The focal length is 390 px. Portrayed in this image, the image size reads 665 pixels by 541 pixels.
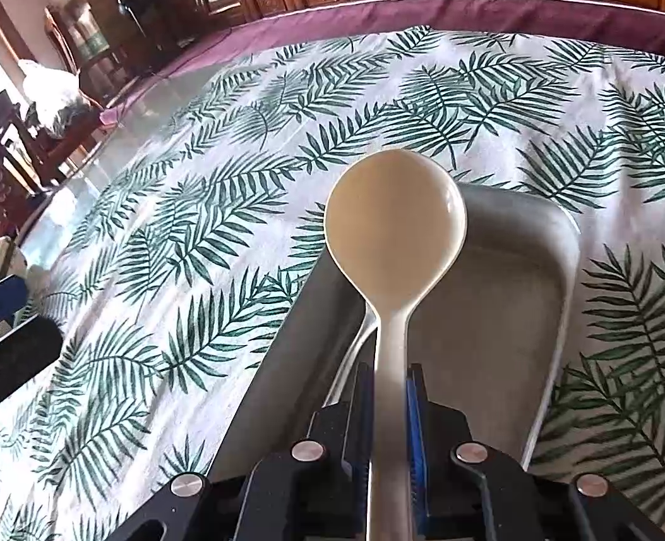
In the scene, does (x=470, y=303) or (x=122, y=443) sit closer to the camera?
(x=470, y=303)

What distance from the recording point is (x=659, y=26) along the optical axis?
489 millimetres

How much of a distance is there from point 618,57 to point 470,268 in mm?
337

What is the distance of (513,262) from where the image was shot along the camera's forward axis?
0.20 meters

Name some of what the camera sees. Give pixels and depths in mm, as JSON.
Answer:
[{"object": "metal spoon", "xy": [357, 344], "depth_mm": 212}, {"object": "large cream spoon", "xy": [393, 221], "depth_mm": 146}, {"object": "grey rectangular tray", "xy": [508, 310], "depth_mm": 197}]

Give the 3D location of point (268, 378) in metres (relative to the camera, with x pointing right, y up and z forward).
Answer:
(-0.031, -0.050, 0.175)

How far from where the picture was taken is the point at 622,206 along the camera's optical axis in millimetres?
205

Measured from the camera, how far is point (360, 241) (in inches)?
5.77

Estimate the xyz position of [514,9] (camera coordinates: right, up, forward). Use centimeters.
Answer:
(38.7, 60.5, 66.8)

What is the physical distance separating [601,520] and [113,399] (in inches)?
12.89

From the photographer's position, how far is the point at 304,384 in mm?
195

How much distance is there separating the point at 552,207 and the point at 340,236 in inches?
4.15

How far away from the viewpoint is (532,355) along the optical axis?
0.584 feet

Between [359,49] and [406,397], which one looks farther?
[359,49]

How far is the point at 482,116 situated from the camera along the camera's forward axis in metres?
0.30

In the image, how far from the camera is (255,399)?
169 millimetres

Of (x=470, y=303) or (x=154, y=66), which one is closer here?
(x=470, y=303)

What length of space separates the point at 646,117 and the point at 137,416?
48.6cm
